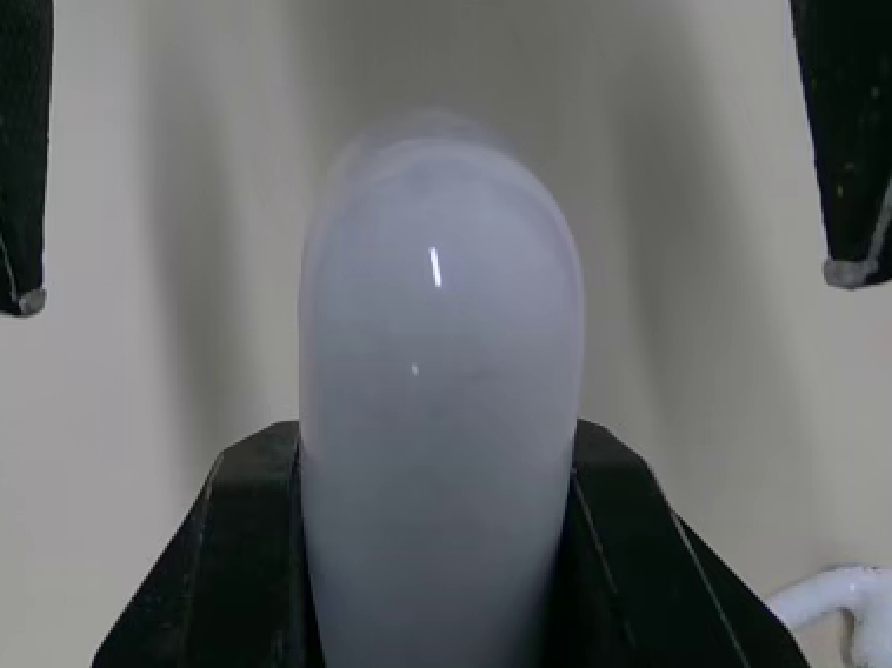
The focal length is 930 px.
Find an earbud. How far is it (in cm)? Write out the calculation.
Position in the image: (862, 612)
Endpoints: (847, 657), (864, 565)
Size in the image = sqrt((864 - 847)**2 + (657 - 565)**2) = 94 px
True size ~ 1.6 cm
Depth = focal length * true size / size in the image = 930 * 1.6 / 94 = 15.8 cm
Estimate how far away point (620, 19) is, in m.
0.18
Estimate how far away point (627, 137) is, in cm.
17.5
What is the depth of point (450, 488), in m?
0.06
